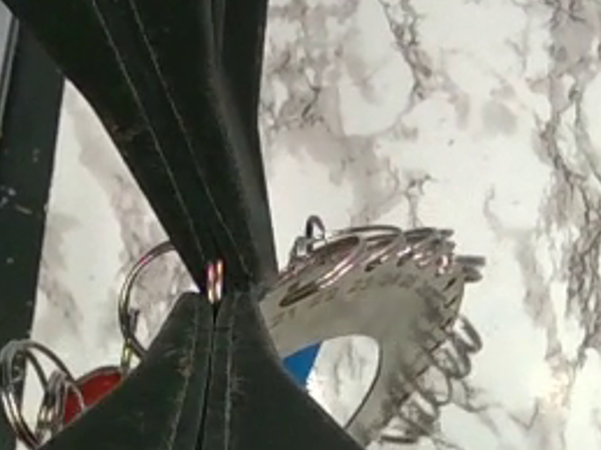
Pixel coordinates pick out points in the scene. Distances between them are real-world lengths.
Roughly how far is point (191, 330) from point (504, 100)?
0.49 meters

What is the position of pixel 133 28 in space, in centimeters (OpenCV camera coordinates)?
(-2.3, -2.6, 12.1)

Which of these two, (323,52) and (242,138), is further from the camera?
(323,52)

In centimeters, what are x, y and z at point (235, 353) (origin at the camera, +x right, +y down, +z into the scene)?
(-0.8, 1.6, 11.4)

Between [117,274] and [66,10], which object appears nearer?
[66,10]

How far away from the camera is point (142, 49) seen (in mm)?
123

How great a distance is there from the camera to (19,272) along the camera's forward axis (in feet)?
1.59

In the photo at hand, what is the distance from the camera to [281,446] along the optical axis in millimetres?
86

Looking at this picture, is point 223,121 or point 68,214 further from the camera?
point 68,214

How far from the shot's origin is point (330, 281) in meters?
0.18

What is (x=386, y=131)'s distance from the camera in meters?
0.56

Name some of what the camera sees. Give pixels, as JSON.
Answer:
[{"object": "red key", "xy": [100, 388]}, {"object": "keyring", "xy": [414, 272]}]

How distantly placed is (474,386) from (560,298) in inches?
3.00

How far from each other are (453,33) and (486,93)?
0.06 metres

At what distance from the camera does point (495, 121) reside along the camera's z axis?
0.58m

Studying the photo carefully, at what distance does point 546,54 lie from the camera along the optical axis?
24.20 inches

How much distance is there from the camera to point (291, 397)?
99 millimetres
